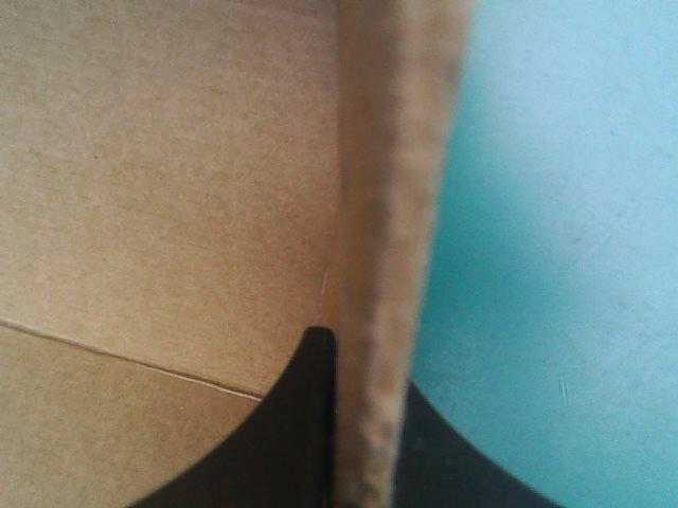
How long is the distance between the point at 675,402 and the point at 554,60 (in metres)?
0.130

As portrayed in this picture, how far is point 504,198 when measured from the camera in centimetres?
19.8

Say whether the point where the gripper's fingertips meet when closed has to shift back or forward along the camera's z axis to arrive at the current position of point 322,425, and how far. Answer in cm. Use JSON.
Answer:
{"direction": "back", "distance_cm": 4.1}

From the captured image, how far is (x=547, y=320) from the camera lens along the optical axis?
19.6 centimetres

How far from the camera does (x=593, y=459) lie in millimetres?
195

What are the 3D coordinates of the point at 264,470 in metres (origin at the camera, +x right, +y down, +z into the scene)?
(-0.009, 0.031, 0.067)

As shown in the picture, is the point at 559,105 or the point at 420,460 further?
the point at 559,105

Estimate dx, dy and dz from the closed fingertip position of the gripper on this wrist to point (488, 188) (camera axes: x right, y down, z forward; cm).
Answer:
(5.6, -4.8, 7.7)

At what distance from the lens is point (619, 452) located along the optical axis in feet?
0.632

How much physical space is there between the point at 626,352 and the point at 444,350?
0.064 meters

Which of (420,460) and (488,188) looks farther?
(488,188)

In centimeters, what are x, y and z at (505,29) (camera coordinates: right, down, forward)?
(6.2, -7.5, 19.6)

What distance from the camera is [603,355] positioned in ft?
0.630

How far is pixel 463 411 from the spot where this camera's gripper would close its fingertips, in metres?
0.104

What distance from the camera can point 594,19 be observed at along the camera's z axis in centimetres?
18.8

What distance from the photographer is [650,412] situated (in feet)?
0.620

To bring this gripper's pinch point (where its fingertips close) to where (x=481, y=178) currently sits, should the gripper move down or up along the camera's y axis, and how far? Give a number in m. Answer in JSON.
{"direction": "up", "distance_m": 0.052}

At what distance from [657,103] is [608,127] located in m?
0.017

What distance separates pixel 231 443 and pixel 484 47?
0.174m

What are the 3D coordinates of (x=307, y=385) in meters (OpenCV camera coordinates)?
(-0.005, 0.027, 0.091)

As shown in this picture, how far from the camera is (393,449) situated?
0.074m

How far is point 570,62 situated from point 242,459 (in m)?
0.180

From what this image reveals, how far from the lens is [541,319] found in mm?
197

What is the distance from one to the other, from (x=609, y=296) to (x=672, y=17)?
99mm

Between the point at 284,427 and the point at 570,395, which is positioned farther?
the point at 570,395
